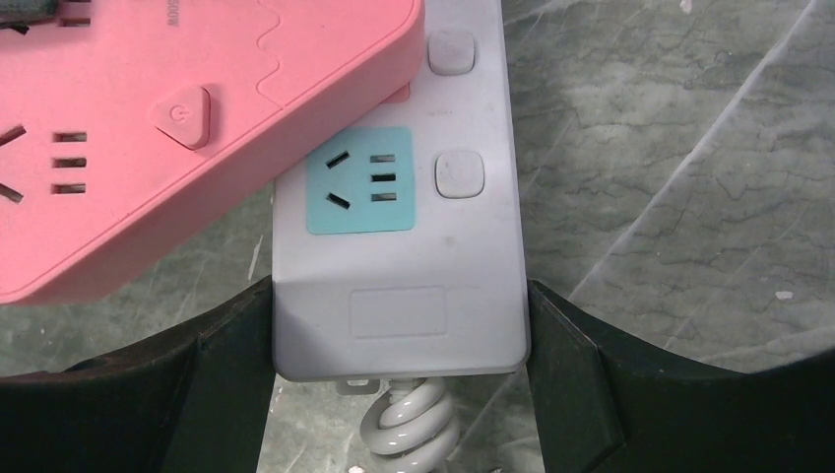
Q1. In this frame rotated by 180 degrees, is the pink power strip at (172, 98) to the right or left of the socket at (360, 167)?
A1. right

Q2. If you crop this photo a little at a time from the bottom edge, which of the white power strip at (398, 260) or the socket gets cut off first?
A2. the white power strip

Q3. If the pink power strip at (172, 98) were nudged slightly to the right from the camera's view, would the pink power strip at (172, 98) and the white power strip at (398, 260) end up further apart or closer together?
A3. closer together

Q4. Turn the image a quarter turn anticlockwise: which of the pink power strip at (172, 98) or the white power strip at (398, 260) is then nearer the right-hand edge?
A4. the white power strip

